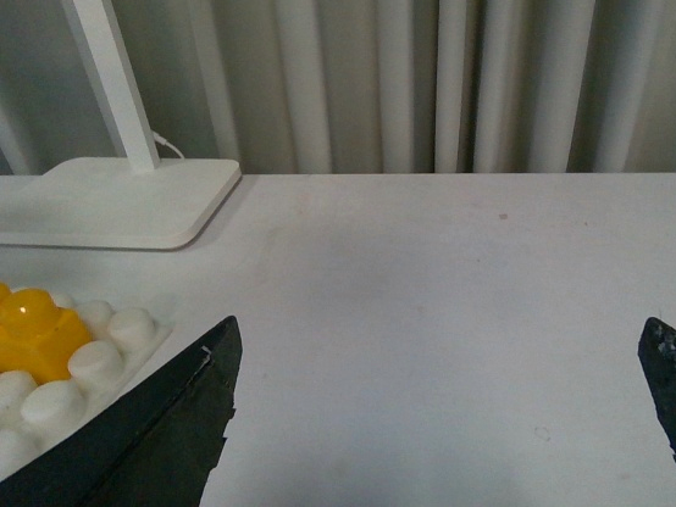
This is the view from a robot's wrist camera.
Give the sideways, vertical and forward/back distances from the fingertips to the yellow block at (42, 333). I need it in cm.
21.0 cm to the left; 12.6 cm down; 13.2 cm forward.
